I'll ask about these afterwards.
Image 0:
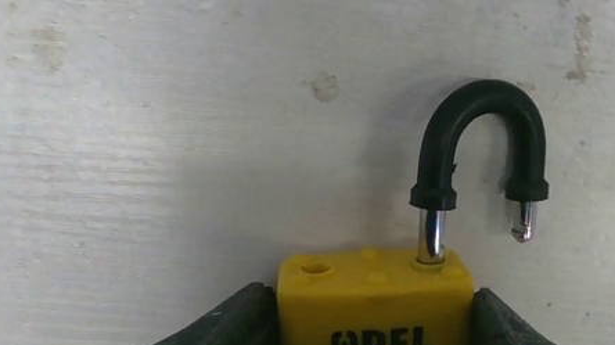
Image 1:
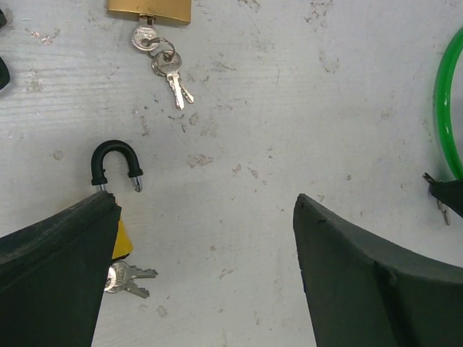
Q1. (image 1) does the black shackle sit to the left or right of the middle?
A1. left

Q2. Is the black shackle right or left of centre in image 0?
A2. right

